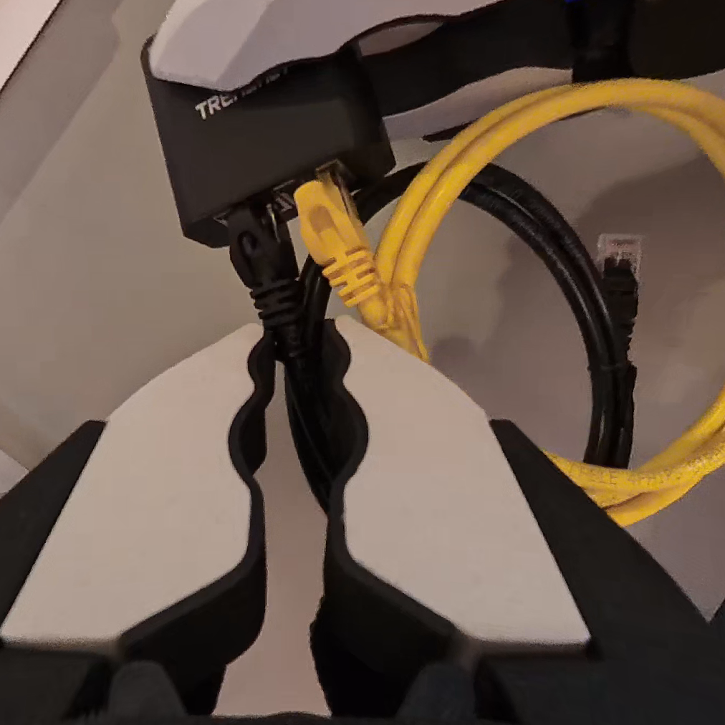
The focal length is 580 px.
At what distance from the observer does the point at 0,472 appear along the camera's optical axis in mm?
324

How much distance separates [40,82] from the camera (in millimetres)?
390

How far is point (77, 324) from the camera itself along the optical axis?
1.203ft

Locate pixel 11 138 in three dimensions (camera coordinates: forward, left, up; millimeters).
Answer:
(387, 254, 160)

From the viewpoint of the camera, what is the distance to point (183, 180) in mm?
133

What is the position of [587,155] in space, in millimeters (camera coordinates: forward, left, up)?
(357, -128, 121)

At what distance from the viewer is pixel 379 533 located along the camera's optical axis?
0.07 m

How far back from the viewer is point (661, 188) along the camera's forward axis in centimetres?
35.2

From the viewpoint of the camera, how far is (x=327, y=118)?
0.406 ft

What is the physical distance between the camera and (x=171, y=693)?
0.180 feet

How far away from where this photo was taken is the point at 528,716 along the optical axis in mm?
58
